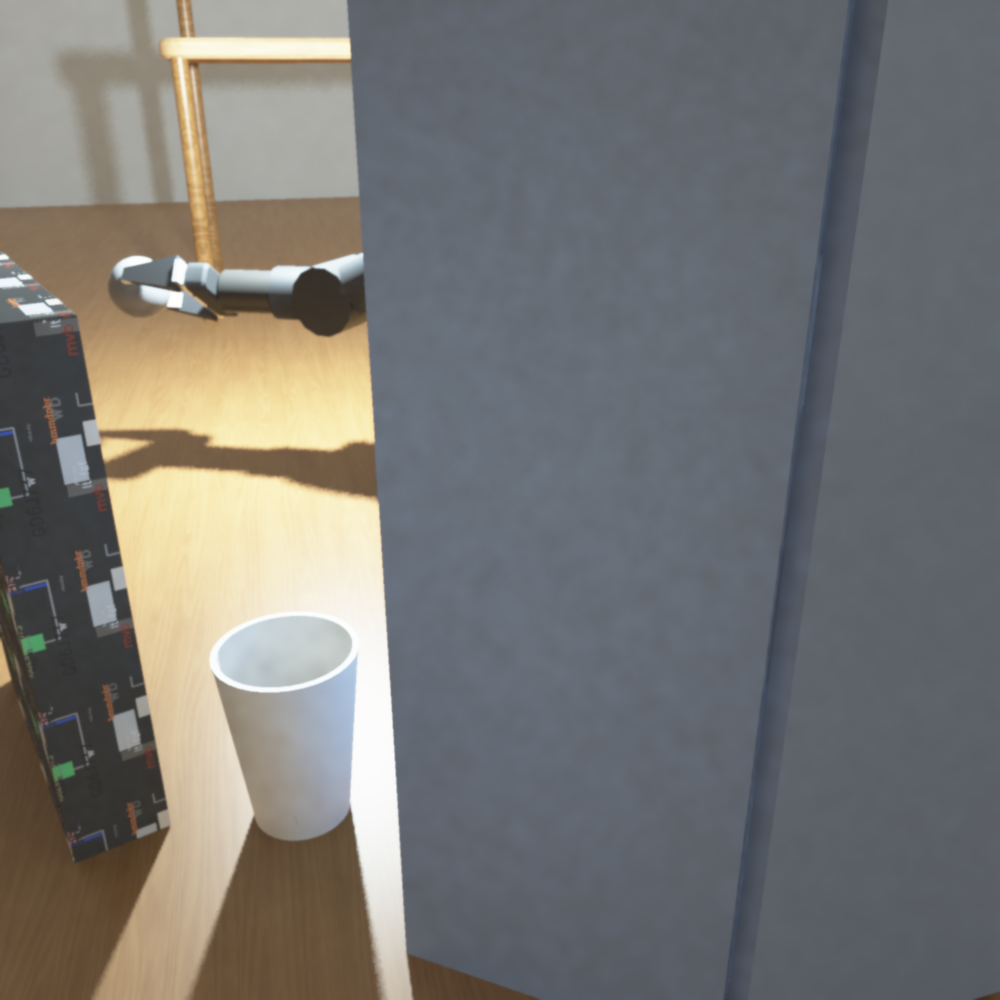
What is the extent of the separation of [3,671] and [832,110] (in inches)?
26.33

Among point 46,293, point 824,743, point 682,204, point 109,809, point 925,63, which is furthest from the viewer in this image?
point 109,809

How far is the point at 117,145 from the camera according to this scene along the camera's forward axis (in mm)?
3345

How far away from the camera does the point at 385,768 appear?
594 mm

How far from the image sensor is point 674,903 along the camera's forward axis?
39.2cm

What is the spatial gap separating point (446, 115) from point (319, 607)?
1.754ft

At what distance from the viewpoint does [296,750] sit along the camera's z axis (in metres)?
0.505

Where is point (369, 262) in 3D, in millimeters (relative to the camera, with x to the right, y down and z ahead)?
(-46, -83, 333)

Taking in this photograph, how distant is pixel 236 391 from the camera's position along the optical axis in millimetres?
1325

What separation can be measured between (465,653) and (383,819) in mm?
217

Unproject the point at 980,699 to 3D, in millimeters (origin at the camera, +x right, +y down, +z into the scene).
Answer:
(182, 75, 360)

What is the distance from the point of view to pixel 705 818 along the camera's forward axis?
370mm

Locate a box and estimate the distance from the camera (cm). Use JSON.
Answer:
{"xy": [68, 583], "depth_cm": 46.9}

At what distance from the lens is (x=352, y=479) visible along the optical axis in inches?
40.49

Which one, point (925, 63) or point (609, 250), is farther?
point (609, 250)

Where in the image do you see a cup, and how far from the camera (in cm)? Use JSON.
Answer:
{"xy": [293, 722], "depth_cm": 49.6}

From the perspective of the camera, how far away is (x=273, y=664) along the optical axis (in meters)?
0.558

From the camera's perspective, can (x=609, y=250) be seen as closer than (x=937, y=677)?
Yes

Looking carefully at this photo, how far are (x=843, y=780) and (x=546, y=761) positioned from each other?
0.374ft
